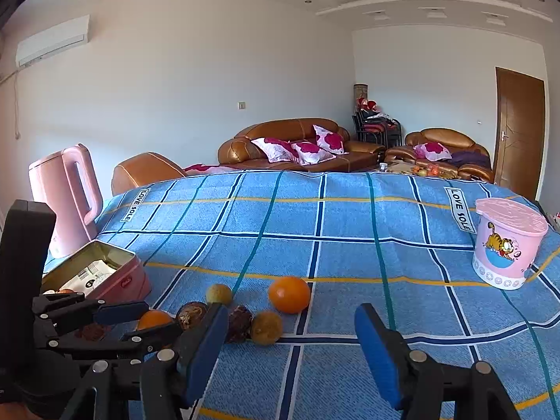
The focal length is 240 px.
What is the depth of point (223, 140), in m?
2.488
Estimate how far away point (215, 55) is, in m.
1.968
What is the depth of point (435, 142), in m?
2.734
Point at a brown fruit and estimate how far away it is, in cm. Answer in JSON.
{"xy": [266, 330], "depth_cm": 17.8}
